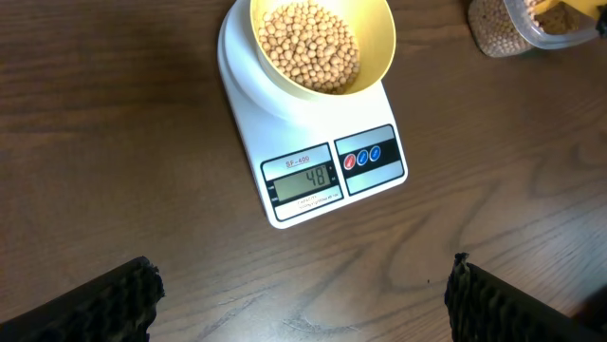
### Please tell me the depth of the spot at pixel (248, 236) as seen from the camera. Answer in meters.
Approximately 0.276 meters

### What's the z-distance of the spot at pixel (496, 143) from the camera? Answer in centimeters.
Approximately 37.8 centimeters

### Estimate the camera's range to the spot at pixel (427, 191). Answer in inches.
Approximately 13.3 inches

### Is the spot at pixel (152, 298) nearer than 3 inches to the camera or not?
No

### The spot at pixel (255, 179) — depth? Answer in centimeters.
Approximately 26.6 centimeters

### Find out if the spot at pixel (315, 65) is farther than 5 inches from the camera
Yes

